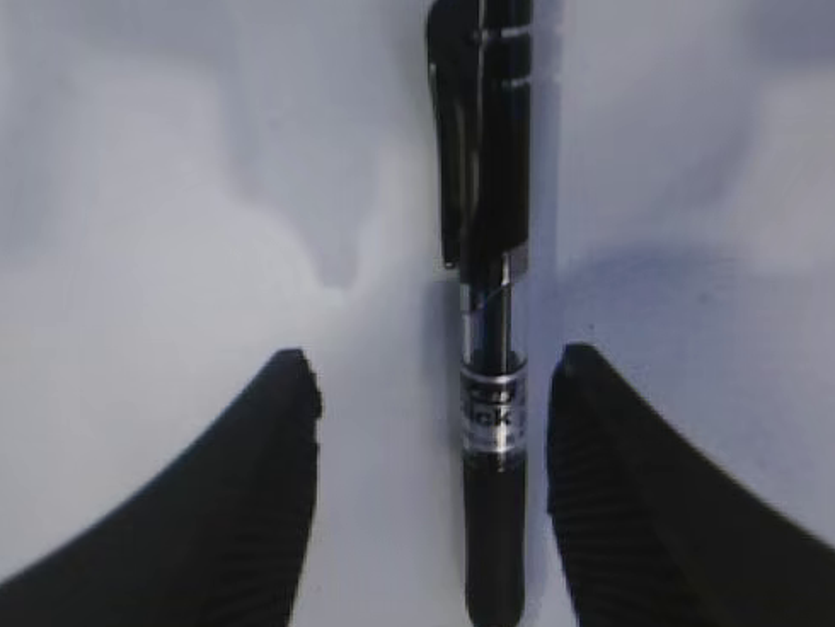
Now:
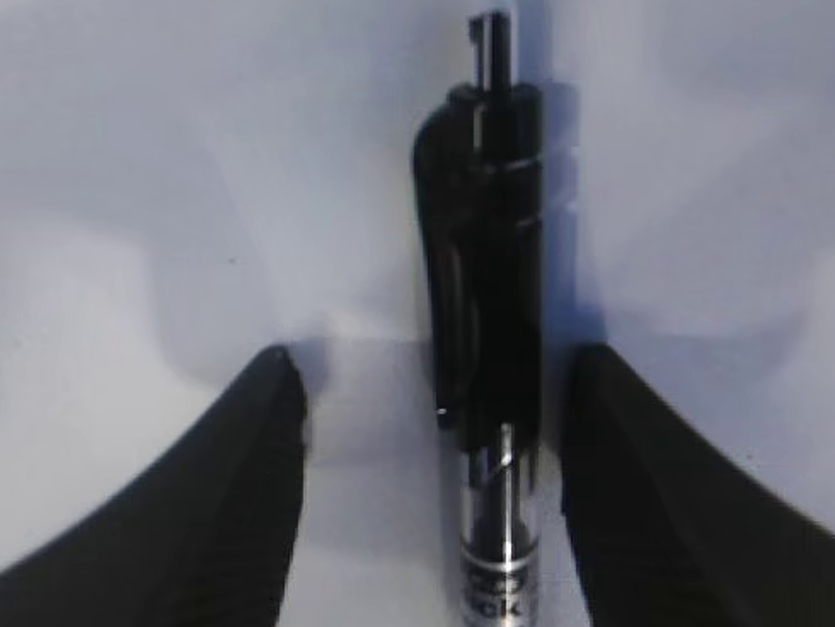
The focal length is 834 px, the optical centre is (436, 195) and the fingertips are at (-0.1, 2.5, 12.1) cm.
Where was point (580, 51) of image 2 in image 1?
out of view
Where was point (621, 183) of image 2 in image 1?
[597, 58]
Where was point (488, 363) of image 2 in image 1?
[486, 206]
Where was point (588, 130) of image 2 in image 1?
[571, 12]
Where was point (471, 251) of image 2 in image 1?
[472, 107]
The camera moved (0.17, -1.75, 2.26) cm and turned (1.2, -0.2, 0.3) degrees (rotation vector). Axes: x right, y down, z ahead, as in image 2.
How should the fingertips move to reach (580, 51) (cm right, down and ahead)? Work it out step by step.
Same point in image 1: out of view, so can't triangulate
Estimated depth: about 10.4 cm
Right of the camera = (x - centre x) * depth / focal length = (580 - 436) * 10.4 / 834 = 1.8 cm
Down from the camera = (y - centre y) * depth / focal length = (51 - 195) * 10.4 / 834 = -1.8 cm
From the fingertips = (right, down, depth) - fingertips = (1.8, -1.8, 10.4) - (-0.1, 2.5, 12.1) = (1.9, -4.3, -1.7) cm
Between the fingers? no
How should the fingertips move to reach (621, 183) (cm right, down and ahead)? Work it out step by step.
Same point in image 1: (597, 58)
Lens distortion: small
Without the rotation = (597, 58) rotated by (-1.2, 0.2, -0.3) degrees = (599, 75)
Disparity in y = 75 - 183 = -108 px
Pixels from centre = 75 - 195 = -120 px
Depth = (focal length * move down - pixels from centre * move ahead) / disparity = (834 * (-1.75) - (-120) * 2.26) / (-108) = (-1459.5 - (-271.2)) / (-108) = -1188.3 / (-108) = 11.0 cm
Right of the camera = (x - centre x) * depth / focal length = (621 - 436) * 11.0 / 834 = 2.4 cm
Down from the camera = (y - centre y) * depth / focal length = (183 - 195) * 11.0 / 834 = -0.2 cm
From the fingertips = (right, down, depth) - fingertips = (2.4, -0.2, 11.0) - (-0.1, 2.5, 12.1) = (2.5, -2.7, -1.1) cm
Between the fingers? no
